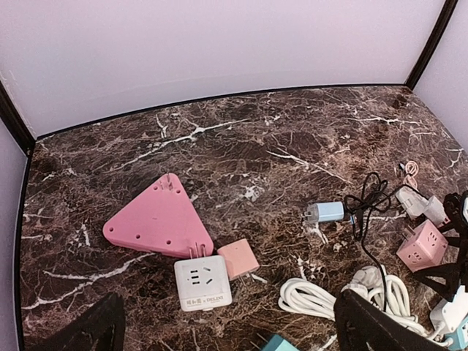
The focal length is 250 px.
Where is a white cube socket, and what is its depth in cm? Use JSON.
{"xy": [202, 282], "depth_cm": 25.3}
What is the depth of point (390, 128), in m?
0.527
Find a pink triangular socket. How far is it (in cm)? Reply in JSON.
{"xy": [159, 219], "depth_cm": 32.2}
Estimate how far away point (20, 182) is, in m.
0.402
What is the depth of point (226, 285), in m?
0.255
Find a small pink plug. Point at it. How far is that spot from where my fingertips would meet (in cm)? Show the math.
Where the fingertips would meet: at (233, 309), depth ≈ 9.2 cm
Small pink plug: at (238, 258), depth ≈ 30.5 cm
Forward = object depth - fingertip depth = 30.5 - 9.2 = 21.3 cm
Right of the fingertips ≈ 1.2 cm
Down from the fingertips ≈ 4.9 cm
Straight-line distance = √(forward² + right² + down²) = √(21.3² + 1.2² + 4.9²) = 21.9 cm
